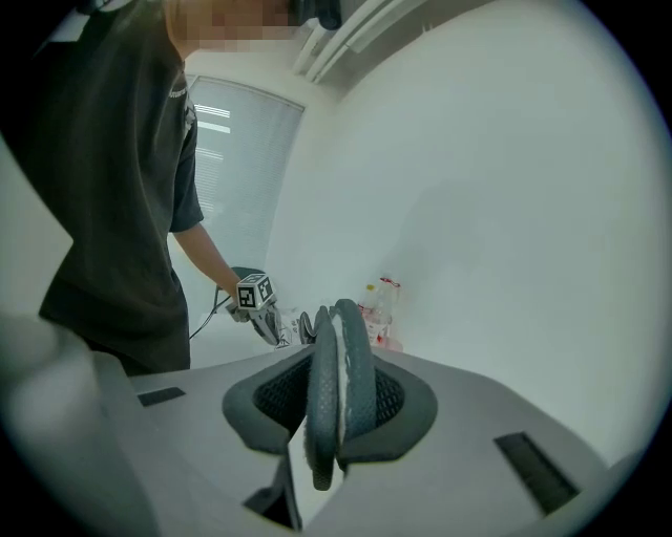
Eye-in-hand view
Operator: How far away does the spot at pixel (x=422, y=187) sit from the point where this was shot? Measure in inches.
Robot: 17.5
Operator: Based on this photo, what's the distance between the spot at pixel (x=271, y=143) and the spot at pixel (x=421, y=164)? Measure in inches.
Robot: 54.5
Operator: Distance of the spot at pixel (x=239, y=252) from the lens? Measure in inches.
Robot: 49.4
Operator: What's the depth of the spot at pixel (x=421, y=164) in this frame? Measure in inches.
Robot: 17.6
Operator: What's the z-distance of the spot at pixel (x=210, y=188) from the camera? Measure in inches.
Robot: 40.4
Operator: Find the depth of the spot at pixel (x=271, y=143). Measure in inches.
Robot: 46.7
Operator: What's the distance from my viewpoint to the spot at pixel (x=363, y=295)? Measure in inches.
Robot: 23.8
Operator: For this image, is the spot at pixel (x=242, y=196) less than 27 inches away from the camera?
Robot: nope
